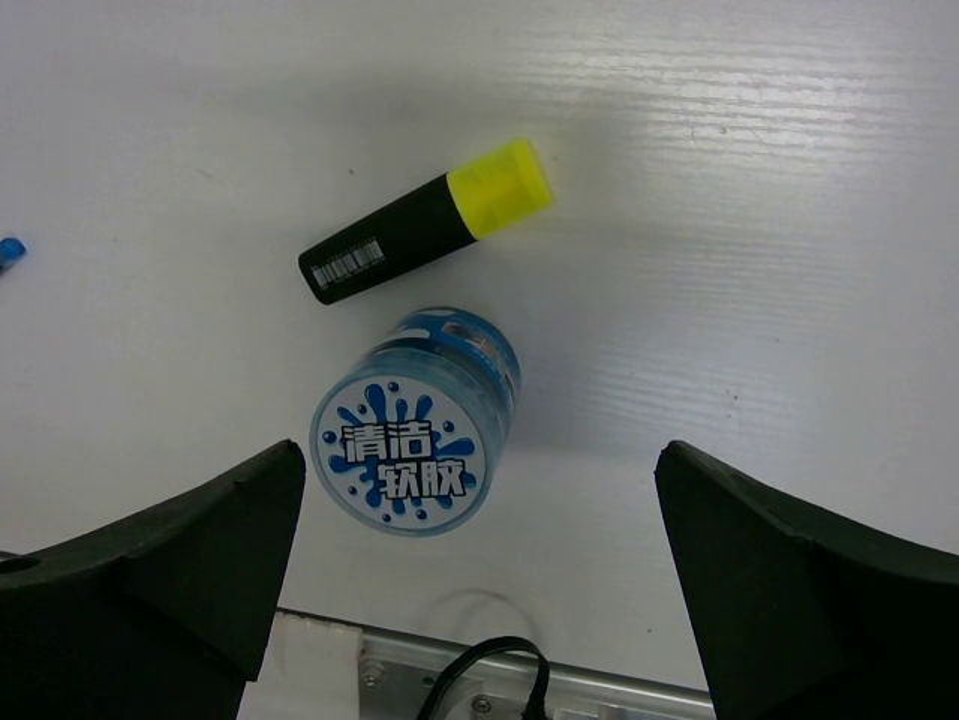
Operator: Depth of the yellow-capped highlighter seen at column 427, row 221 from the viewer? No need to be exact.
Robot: 22 cm
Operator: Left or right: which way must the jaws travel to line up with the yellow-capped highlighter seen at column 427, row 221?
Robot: Left
